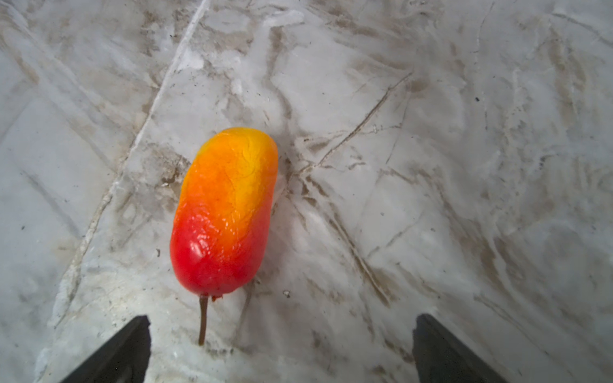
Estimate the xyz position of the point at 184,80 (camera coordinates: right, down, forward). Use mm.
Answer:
(-82, -70, 172)

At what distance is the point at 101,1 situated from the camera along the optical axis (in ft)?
0.596

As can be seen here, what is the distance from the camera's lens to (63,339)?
134mm

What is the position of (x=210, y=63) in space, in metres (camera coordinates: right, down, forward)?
(-0.066, -0.082, 0.177)

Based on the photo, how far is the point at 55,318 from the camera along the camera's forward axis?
0.136m

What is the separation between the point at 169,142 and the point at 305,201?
91 mm

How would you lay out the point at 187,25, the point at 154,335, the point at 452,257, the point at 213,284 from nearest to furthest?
1. the point at 213,284
2. the point at 154,335
3. the point at 452,257
4. the point at 187,25

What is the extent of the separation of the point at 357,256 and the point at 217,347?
0.085 metres

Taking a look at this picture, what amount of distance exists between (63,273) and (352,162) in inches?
6.83

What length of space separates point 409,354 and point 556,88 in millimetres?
187

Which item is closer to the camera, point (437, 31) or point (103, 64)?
point (103, 64)

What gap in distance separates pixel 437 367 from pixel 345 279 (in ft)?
0.226

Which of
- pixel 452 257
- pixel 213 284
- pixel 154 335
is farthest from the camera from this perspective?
pixel 452 257

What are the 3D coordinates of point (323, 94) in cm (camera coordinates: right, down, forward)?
(1.1, -6.0, 17.8)

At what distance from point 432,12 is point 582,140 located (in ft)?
0.407

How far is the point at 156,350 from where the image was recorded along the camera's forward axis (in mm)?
137

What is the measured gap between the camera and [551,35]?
0.666 feet

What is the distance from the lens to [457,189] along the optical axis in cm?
17.1

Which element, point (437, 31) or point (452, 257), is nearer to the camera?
point (452, 257)

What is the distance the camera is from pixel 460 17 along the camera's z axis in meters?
0.201

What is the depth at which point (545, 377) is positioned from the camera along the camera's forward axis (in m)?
0.152

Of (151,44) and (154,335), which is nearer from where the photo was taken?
(154,335)

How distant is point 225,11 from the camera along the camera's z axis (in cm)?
18.7
